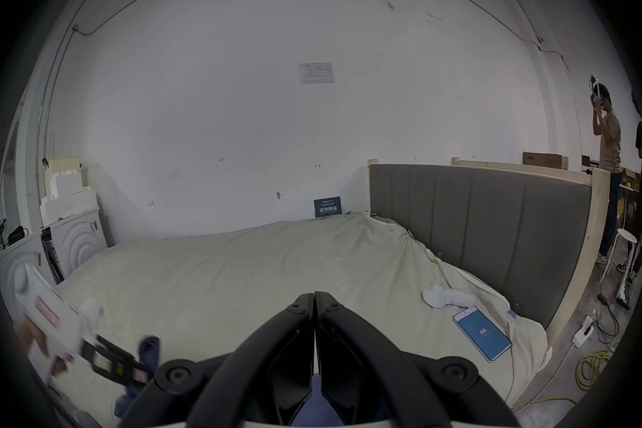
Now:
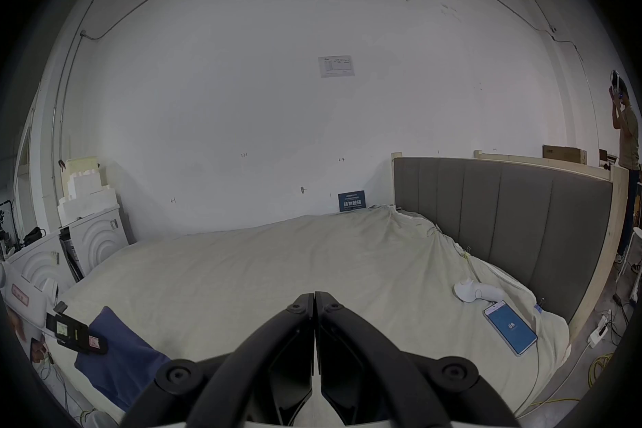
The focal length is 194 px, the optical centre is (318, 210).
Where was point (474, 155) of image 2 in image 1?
[452, 162]
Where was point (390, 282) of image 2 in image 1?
[358, 287]
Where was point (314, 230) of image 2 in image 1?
[289, 235]
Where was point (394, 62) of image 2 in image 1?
[374, 70]
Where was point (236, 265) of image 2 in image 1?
[210, 269]
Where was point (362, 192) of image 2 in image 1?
[338, 198]
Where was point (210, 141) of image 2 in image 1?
[189, 145]
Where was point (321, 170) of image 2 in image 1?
[297, 176]
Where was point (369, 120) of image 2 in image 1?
[346, 127]
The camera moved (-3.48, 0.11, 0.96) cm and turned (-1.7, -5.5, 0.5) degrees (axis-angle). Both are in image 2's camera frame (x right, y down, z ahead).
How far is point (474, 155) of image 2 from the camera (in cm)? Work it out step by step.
Match in image 1: (452, 162)
Lens distortion: too large to triangulate
Estimated depth ≈ 122.4 cm
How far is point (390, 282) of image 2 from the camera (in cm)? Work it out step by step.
Match in image 1: (358, 287)
Lens distortion: too large to triangulate
Estimated depth ≈ 47.9 cm
